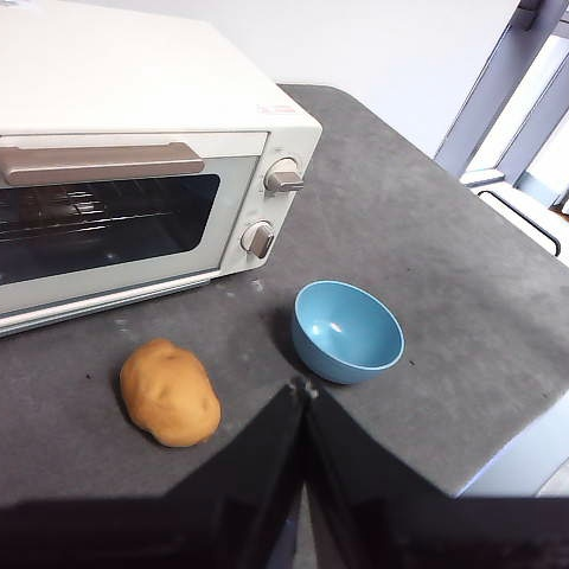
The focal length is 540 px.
[request] Before I do anything, I need to know how wide the potato near <166, 388> is.
A) 1.3 inches
B) 2.6 inches
[reply] B)
[request] The blue bowl near <347, 337> or the potato near <166, 388>, which one's closer?
A) the potato
B) the blue bowl
[reply] A)
[request] Checking: how far is the potato near <166, 388> from the blue bowl near <347, 337>?
A) 27.1 inches
B) 16.0 inches
C) 9.4 inches
D) 5.6 inches
[reply] C)
